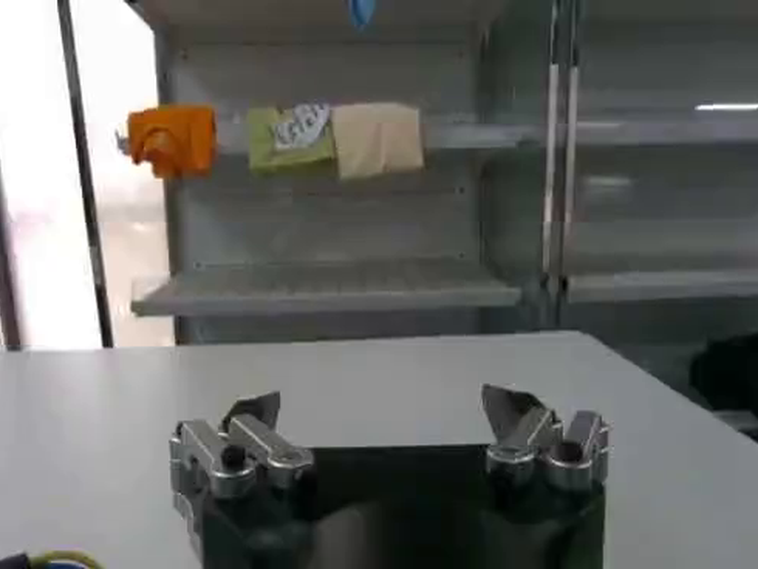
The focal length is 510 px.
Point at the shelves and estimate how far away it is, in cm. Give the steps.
Location: (338, 285)
Edge pixels: (133, 294), (504, 281)
Size in the image = √((504 − 133)² + (294 − 281)²) = 371 px
Real size ≈ 91.9 cm
Depth = focal length × real size ÷ size in the image = 510 × 91.9 ÷ 371 = 126.3 cm
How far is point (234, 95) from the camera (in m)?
1.474
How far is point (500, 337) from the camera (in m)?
0.661
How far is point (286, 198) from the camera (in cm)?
150.0
